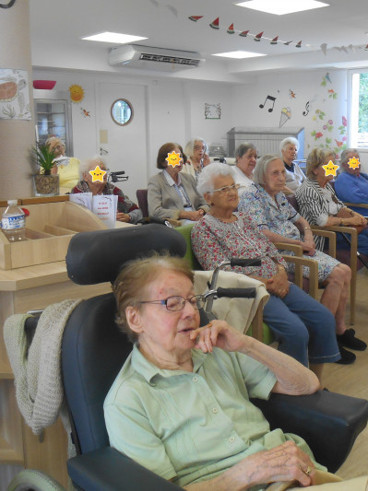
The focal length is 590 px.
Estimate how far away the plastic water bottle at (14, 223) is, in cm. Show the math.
Endpoints: (14, 199), (12, 241)
Real span: about 16.5 cm
Span in the image = sqrt((14 - 12)^2 + (241 - 199)^2) = 42 px
Distance = focal length * real span / span in the image = 590 * 16.5 / 42 = 231.8 cm
